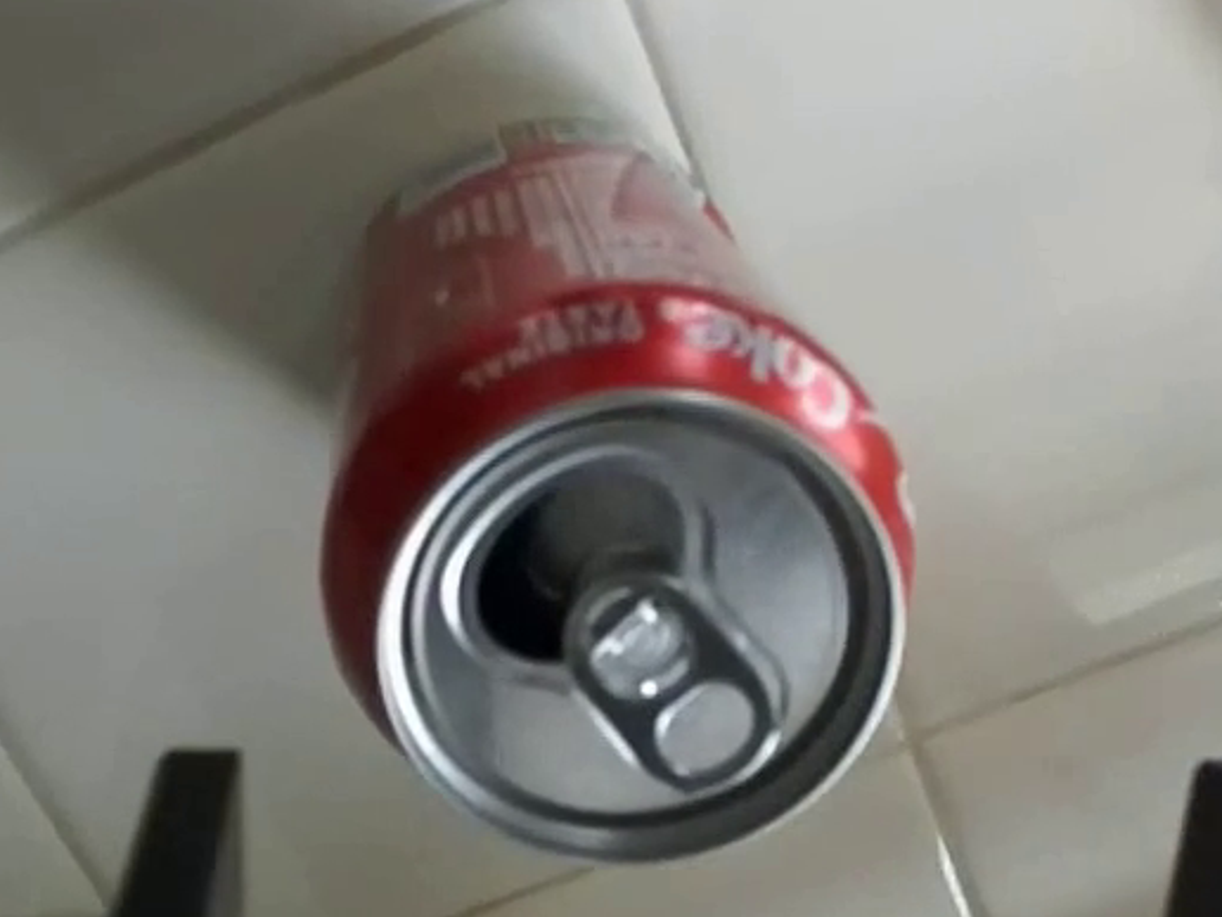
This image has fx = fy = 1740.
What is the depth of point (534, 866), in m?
0.34
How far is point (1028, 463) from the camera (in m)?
0.30
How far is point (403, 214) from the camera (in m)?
0.25
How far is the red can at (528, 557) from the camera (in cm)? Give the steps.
True size ≈ 5.8 cm
Opposite edges: (358, 696), (805, 334)
Size in pixels = √((805 - 358)² + (696 - 334)²) = 575 px
Distance from the camera = focal length · true size / size in pixels = 1740 · 5.8 / 575 = 17.6 cm
